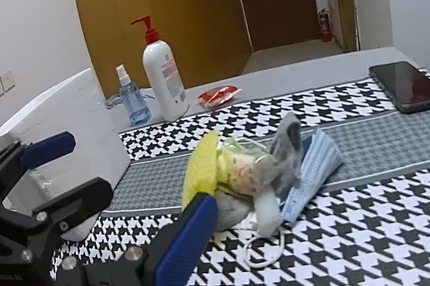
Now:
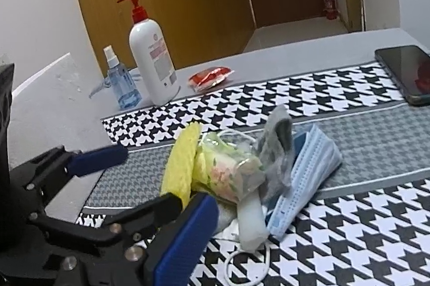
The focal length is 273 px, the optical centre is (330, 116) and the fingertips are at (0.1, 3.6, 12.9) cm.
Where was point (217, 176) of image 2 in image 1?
[237, 172]
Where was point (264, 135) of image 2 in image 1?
[277, 137]
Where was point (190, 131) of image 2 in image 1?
[209, 137]
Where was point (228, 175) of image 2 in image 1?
[248, 169]
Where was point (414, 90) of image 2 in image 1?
[405, 100]
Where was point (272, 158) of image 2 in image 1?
[284, 157]
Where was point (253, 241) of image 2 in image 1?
[270, 226]
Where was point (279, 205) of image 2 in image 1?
[291, 195]
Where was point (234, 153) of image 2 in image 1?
[251, 152]
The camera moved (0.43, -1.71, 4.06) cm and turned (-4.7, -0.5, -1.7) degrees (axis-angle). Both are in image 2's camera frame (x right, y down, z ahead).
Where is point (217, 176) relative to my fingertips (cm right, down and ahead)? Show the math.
Match in image 1: (237, 172)
Lens distortion: noticeable, but triangulation still works here
Without the rotation = (237, 172) rotated by (4.7, 0.5, 1.7) degrees = (240, 146)
Parallax in y = 146 - 176 = -30 px
Pixels from centre = 146 - 116 = 30 px
Depth = (focal length * move down - pixels from centre * move ahead) / parallax = (273 * (-1.71) - 30 * 4.06) / (-30) = (-466.83 - 121.8) / (-30) = -588.63 / (-30) = 19.6 cm
Right of the camera ~ -8.8 cm
Down from the camera ~ 4.7 cm
From the fingertips = (right, down, depth) - fingertips = (-8.8, 4.7, 19.6) - (0.1, 3.6, 12.9) = (-8.9, 1.1, 6.7) cm
Between the fingers? no
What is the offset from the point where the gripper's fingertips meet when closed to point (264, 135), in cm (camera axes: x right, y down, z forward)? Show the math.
Match in image 1: (277, 137)
Lens distortion: small
Without the rotation = (277, 137) rotated by (4.7, 0.5, 1.7) degrees = (279, 113)
Parallax in y = 113 - 135 = -22 px
Pixels from centre = 113 - 116 = -3 px
Depth = (focal length * move down - pixels from centre * move ahead) / parallax = (273 * (-1.71) - (-3) * 4.06) / (-22) = (-466.83 - (-12.18)) / (-22) = -454.65 / (-22) = 20.7 cm
Right of the camera = (x - centre x) * depth / focal length = (264 - 330) * 20.7 / 273 = -5.0 cm
Down from the camera = (y - centre y) * depth / focal length = (135 - 116) * 20.7 / 273 = 1.4 cm
From the fingertips = (right, down, depth) - fingertips = (-5.0, 1.4, 20.7) - (0.1, 3.6, 12.9) = (-5.1, -2.2, 7.8) cm
Between the fingers? no
